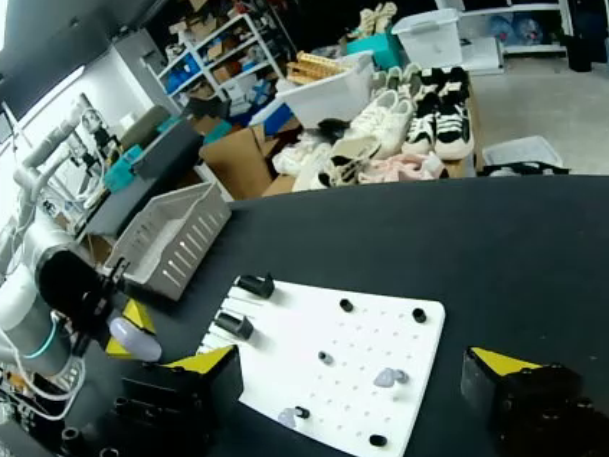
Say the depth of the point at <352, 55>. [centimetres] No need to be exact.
Its depth is about 122 centimetres.

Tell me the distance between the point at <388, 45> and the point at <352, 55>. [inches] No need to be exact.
It's about 7 inches.

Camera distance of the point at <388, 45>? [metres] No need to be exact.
The point at <388, 45> sits about 1.19 metres away.

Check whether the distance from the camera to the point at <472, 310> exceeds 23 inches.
No

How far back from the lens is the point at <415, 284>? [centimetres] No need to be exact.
30 centimetres from the camera.

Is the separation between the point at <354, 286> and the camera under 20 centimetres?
No

